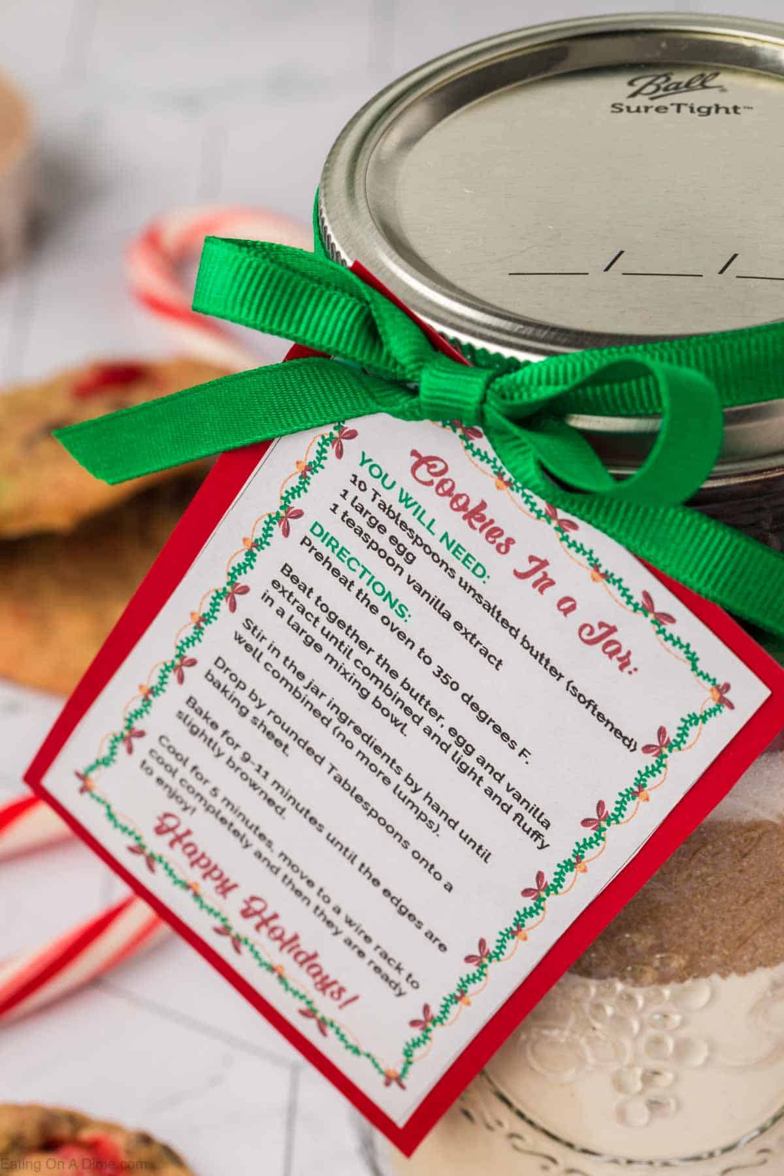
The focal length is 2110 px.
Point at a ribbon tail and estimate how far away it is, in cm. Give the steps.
Position in the image: (223, 417)
Edges: (72, 453), (392, 386)
Size in pixels = sqrt((392 - 72)^2 + (453 - 386)^2) = 327 px
Real size: about 3.9 cm
Distance from the camera = focal length * real size / size in pixels = 2110 * 3.9 / 327 = 25.2 cm
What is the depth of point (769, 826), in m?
0.25
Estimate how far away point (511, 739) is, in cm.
24.5
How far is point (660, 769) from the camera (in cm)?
24.0
